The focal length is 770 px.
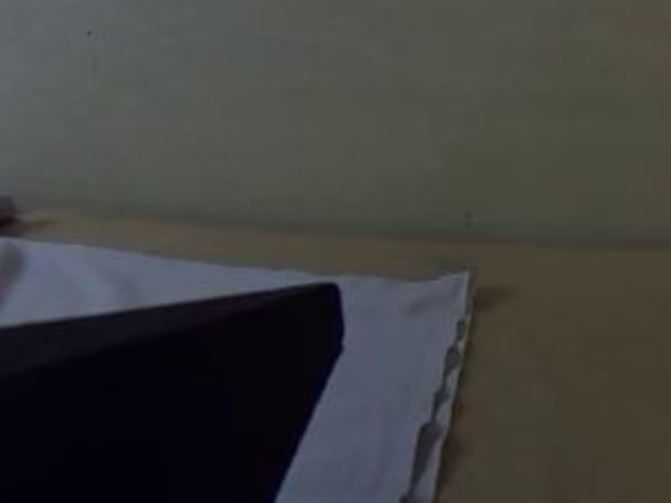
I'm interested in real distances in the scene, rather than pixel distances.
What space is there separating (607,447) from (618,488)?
0.028m

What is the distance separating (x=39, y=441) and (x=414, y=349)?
1.197 feet

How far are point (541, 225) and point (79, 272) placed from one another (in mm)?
338

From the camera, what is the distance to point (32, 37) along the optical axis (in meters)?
0.638

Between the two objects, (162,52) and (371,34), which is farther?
(162,52)

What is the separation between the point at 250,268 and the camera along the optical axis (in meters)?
0.533

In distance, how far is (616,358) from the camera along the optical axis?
391 mm

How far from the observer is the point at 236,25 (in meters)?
0.580

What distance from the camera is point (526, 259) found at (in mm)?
526

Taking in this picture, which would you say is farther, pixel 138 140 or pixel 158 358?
pixel 138 140

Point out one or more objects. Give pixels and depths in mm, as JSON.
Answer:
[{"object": "shirt", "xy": [344, 497], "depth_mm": 304}]

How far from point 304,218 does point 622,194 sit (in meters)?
0.247

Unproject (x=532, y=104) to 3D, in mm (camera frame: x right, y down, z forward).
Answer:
(141, -106, 535)

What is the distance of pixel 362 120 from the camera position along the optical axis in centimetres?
57.5

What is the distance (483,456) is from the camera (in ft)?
1.069

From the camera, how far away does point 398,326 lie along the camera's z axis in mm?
442

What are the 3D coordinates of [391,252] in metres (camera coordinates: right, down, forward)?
(0.040, 0.001, 0.549)

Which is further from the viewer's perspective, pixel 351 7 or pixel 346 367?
pixel 351 7
